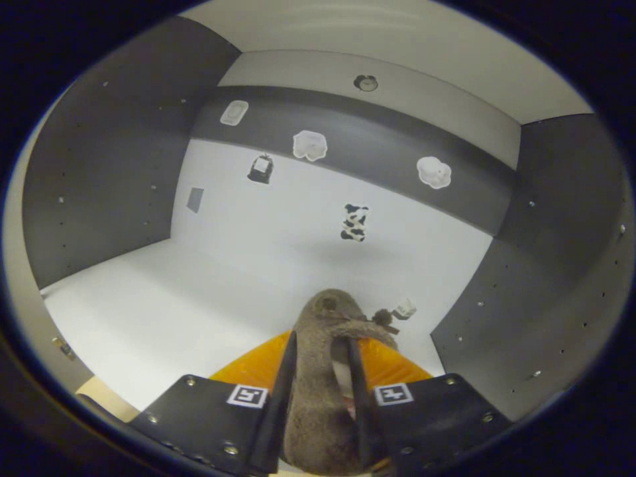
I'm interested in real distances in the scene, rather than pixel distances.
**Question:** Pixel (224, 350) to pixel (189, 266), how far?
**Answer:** Estimated: 18.6 centimeters.

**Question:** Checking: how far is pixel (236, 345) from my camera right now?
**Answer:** Its depth is about 18.9 centimeters.

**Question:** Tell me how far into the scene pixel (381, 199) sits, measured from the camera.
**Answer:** Depth: 26.4 centimeters.

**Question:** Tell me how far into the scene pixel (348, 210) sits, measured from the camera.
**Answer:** About 27.5 centimeters.

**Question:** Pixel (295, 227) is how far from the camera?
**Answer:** Looks like 29.2 centimeters.

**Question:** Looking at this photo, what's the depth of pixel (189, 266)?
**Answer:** Somewhere near 30.0 centimeters.

